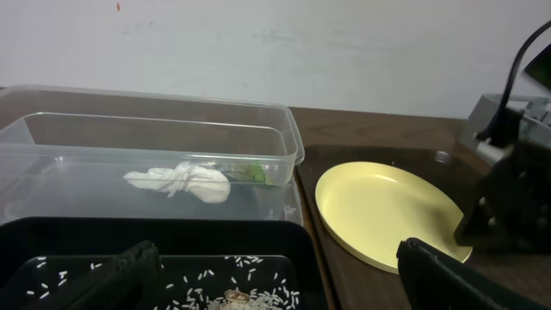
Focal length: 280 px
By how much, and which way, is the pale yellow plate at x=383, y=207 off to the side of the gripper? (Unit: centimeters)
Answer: right by 13.9
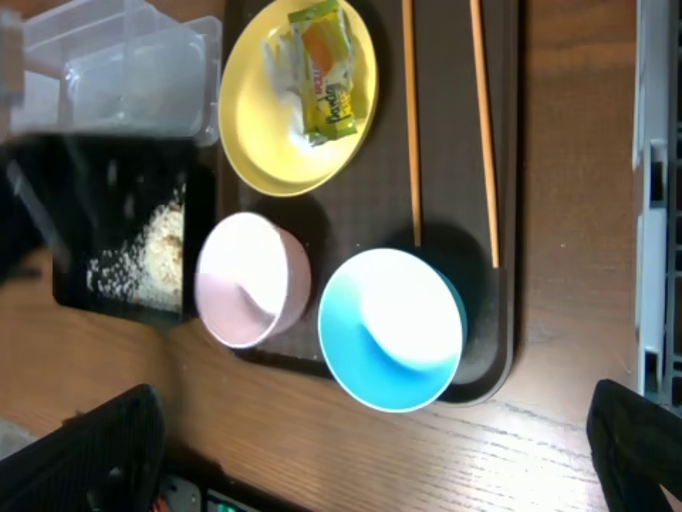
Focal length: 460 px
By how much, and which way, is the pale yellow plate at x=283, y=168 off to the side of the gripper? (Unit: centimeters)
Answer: left by 8.3
